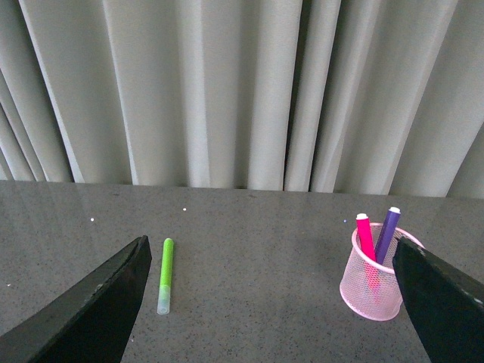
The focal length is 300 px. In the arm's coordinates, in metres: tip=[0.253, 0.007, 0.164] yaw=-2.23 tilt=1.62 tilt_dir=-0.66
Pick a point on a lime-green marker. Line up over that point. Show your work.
Lime-green marker: at (167, 261)
Spot straight below the gripper: below the image
Offset right in the image: about -0.112 m
Offset up in the image: about 0.270 m
Image right, in the arm's axes = (cos(yaw), sin(yaw)) = (cos(-2.23), sin(-2.23)) = (-0.612, -0.790)
Image up, in the arm's axes = (-sin(yaw), cos(yaw)) = (0.790, -0.612)
Move = offset right * image right + offset up * image up = -0.112 * (-0.612, -0.790) + 0.270 * (0.790, -0.612) = (0.282, -0.077) m
Target = tip + move = (0.253, 0.007) + (0.282, -0.077) = (0.535, -0.070) m
Length of the move = sqrt(0.282^2 + (-0.077)^2) = 0.292 m
Already lined up (within 0.02 m)? 0.292 >= 0.02, so no
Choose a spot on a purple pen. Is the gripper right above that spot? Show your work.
Purple pen: at (392, 217)
Spot straight below the gripper: below the image
Offset right in the image: about 0.188 m
Offset up in the image: about 0.241 m
Image right, in the arm's axes = (cos(yaw), sin(yaw)) = (cos(-2.23), sin(-2.23)) = (-0.612, -0.790)
Image up, in the arm's axes = (-sin(yaw), cos(yaw)) = (0.790, -0.612)
Move = offset right * image right + offset up * image up = 0.188 * (-0.612, -0.790) + 0.241 * (0.790, -0.612) = (0.075, -0.296) m
Target = tip + move = (0.253, 0.007) + (0.075, -0.296) = (0.328, -0.289) m
Length of the move = sqrt(0.075^2 + (-0.296)^2) = 0.305 m
Lined up (within 0.02 m)? 0.305 >= 0.02, so no
